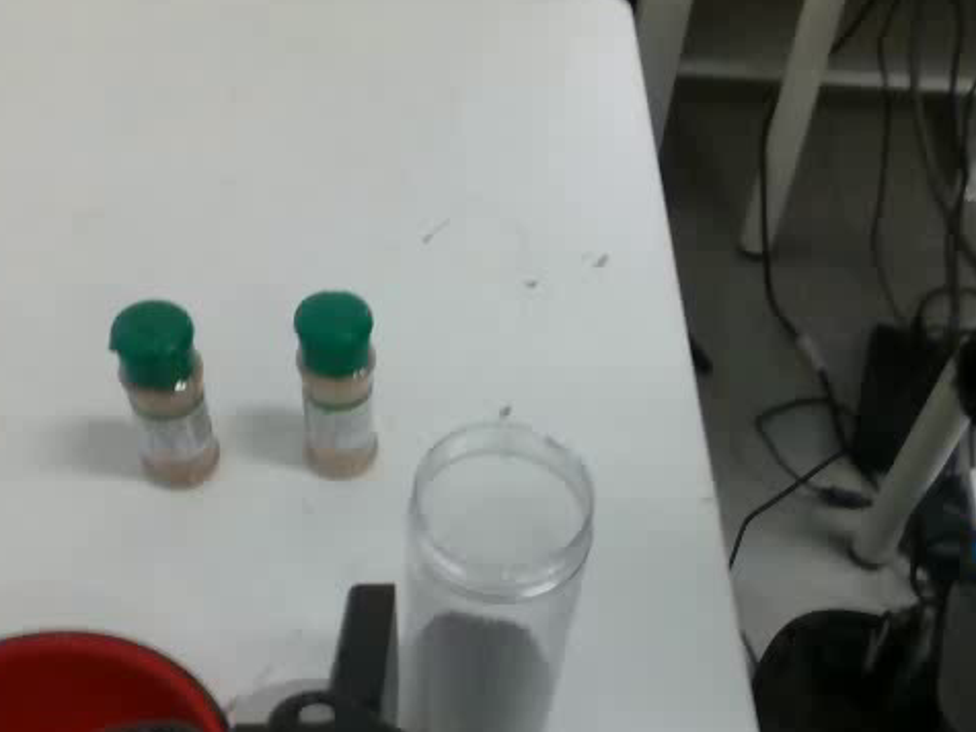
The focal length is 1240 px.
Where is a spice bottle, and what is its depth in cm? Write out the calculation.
Location: (148, 332)
Endpoints: (129, 403), (203, 385)
Apparent span = √((203 − 129)² + (403 − 385)²) = 76 px
Real span ≈ 3.4 cm
Distance from the camera = focal length × real span / apparent span = 1240 × 3.4 / 76 = 55.5 cm
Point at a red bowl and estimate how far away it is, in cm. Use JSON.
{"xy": [17, 696], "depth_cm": 50.8}
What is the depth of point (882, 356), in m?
1.393
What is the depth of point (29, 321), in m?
0.680
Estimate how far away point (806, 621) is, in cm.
107.4
